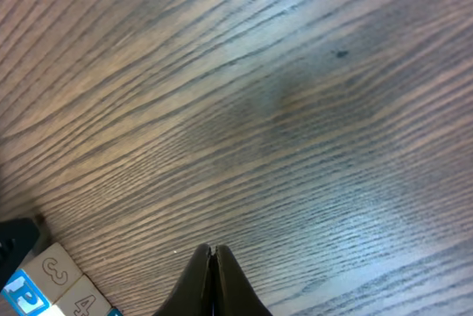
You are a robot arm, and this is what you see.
Q: Is the blue block at (x=23, y=294) to the gripper's left or to its right?
A: Left.
Q: Tell me whether the jaws would still fall short of the blue block at (x=23, y=294) once pushed 7.8 cm along their axis.
A: Nope.
